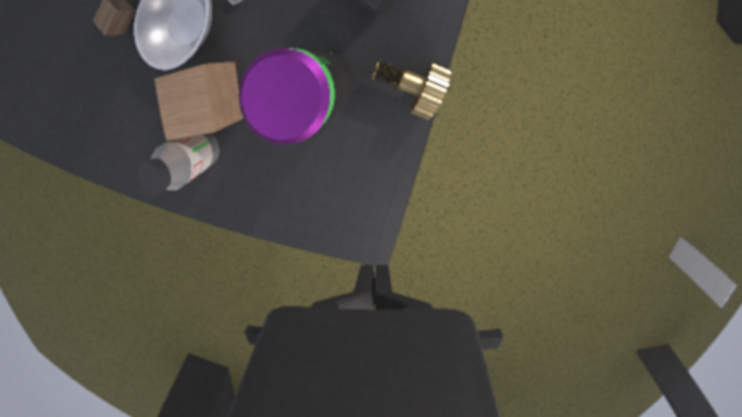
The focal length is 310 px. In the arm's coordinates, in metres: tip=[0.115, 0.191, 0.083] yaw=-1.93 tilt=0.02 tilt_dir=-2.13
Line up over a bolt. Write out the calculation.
Bolt: at (416, 86)
Spot straight below the gripper: (379, 177)
Gap right in the image ≈ 0.032 m
Gap up in the image ≈ 0.093 m
Image right, in the arm's axes = (cos(yaw), sin(yaw)) = (cos(-1.93), sin(-1.93)) = (-0.352, -0.936)
Image up, in the arm's axes = (-sin(yaw), cos(yaw)) = (0.936, -0.352)
Move = gap right * image right + gap up * image up = 0.032 * (-0.352, -0.936) + 0.093 * (0.936, -0.352) = (0.076, -0.063) m
Target = tip + move = (0.115, 0.191) + (0.076, -0.063) = (0.191, 0.128) m
Distance to move = sqrt(0.076^2 + (-0.063)^2) = 0.099 m
Lined up before moving (within 0.02 m)? 0.099 >= 0.02, so no
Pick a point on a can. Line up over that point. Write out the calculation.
Can: at (293, 92)
Spot straight below the gripper: (379, 177)
Gap right in the image ≈ -0.040 m
Gap up in the image ≈ 0.100 m
Image right, in the arm's axes = (cos(yaw), sin(yaw)) = (cos(-1.93), sin(-1.93)) = (-0.352, -0.936)
Image up, in the arm's axes = (-sin(yaw), cos(yaw)) = (0.936, -0.352)
Move = gap right * image right + gap up * image up = -0.040 * (-0.352, -0.936) + 0.100 * (0.936, -0.352) = (0.108, 0.002) m
Target = tip + move = (0.115, 0.191) + (0.108, 0.002) = (0.223, 0.193) m
Distance to move = sqrt(0.108^2 + 0.002^2) = 0.108 m
Lined up before moving (within 0.02 m)? 0.108 >= 0.02, so no
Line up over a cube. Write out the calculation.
Cube: at (199, 99)
Spot straight below the gripper: (379, 177)
Gap right in the image ≈ -0.150 m
Gap up in the image ≈ 0.095 m
Image right, in the arm's axes = (cos(yaw), sin(yaw)) = (cos(-1.93), sin(-1.93)) = (-0.352, -0.936)
Image up, in the arm's axes = (-sin(yaw), cos(yaw)) = (0.936, -0.352)
Move = gap right * image right + gap up * image up = -0.150 * (-0.352, -0.936) + 0.095 * (0.936, -0.352) = (0.142, 0.107) m
Target = tip + move = (0.115, 0.191) + (0.142, 0.107) = (0.257, 0.298) m
Distance to move = sqrt(0.142^2 + 0.107^2) = 0.178 m
Lined up before moving (within 0.02 m)? 0.178 >= 0.02, so no
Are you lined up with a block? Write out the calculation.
Block: at (113, 15)
Spot straight below the gripper: (379, 177)
Gap right in the image ≈ -0.283 m
Gap up in the image ≈ 0.202 m
Image right, in the arm's axes = (cos(yaw), sin(yaw)) = (cos(-1.93), sin(-1.93)) = (-0.352, -0.936)
Image up, in the arm's axes = (-sin(yaw), cos(yaw)) = (0.936, -0.352)
Move = gap right * image right + gap up * image up = -0.283 * (-0.352, -0.936) + 0.202 * (0.936, -0.352) = (0.289, 0.194) m
Target = tip + move = (0.115, 0.191) + (0.289, 0.194) = (0.404, 0.385) m
Distance to move = sqrt(0.289^2 + 0.194^2) = 0.348 m
Lined up (within 0.02 m)? 0.348 >= 0.02, so no
